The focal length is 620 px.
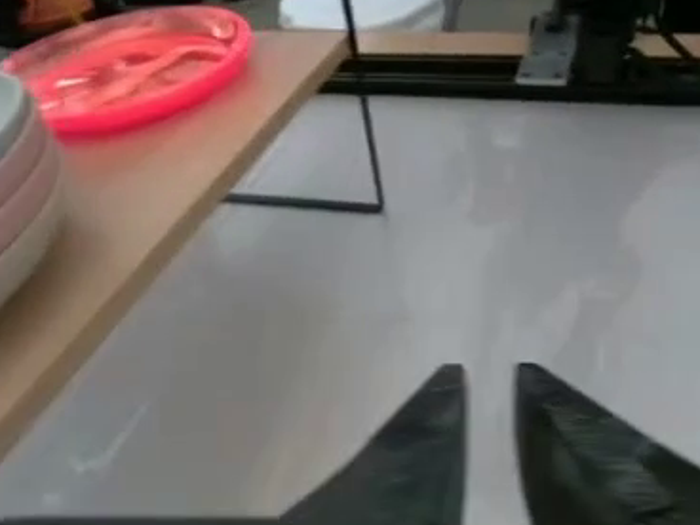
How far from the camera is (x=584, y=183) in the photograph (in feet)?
1.651

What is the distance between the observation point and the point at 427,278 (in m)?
0.450

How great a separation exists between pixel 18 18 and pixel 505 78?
11.185 feet

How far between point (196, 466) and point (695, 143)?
482 millimetres

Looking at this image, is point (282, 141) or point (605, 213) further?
point (282, 141)

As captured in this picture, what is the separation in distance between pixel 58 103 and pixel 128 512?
0.238 metres

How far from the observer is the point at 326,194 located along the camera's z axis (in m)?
0.562

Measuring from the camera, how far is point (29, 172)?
239 mm

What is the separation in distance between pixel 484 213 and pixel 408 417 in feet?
1.422

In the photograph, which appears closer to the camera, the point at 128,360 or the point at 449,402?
the point at 449,402

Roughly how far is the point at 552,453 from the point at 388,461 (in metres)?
0.024

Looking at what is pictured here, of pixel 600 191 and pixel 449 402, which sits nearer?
pixel 449 402

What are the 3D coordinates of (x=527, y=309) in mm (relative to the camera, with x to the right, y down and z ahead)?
(121, 32, 407)

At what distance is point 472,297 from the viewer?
426 mm

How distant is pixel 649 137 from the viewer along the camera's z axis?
53.9 cm

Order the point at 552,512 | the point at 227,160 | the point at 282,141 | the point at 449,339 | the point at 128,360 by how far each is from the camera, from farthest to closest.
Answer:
the point at 282,141 > the point at 128,360 > the point at 449,339 > the point at 227,160 > the point at 552,512

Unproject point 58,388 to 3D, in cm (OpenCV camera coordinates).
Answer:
(-10.6, 4.7, 24.0)

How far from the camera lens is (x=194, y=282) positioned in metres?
0.501

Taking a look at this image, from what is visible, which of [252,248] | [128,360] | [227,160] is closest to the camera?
[227,160]

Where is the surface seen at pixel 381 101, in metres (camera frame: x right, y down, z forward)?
(0.037, -0.176, 0.687)

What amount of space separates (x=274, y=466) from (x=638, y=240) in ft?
0.989

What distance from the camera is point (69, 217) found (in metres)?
0.307

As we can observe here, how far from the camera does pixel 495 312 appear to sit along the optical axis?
41.0 cm
